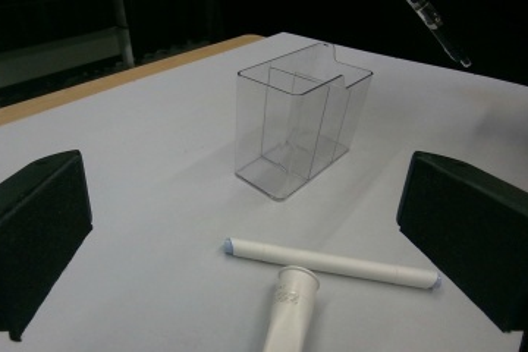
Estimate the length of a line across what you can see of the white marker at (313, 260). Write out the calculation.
Physical span ≈ 15.0 cm
Opposite edges: (224, 246), (440, 282)
Span in pixels = sqrt((440 - 224)^2 + (282 - 246)^2) = 219 px
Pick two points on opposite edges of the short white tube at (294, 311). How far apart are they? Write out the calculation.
Physical span ≈ 2.2 cm
Opposite edges: (271, 307), (310, 315)
Span in pixels = sqrt((310 - 271)^2 + (315 - 307)^2) = 40 px
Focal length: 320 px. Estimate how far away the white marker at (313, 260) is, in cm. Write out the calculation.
Distance from the camera = focal length * physical span / span in pixels = 320 * 15.0 / 219 = 21.9 cm
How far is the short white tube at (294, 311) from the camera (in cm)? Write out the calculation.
Distance from the camera = focal length * physical span / span in pixels = 320 * 2.2 / 40 = 17.6 cm
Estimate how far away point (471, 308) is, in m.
0.205
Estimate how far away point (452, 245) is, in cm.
6.8
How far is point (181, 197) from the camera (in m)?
0.291
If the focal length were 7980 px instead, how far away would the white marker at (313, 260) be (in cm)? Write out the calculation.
Distance from the camera = focal length * physical span / span in pixels = 7980 * 15.0 / 219 = 546.6 cm
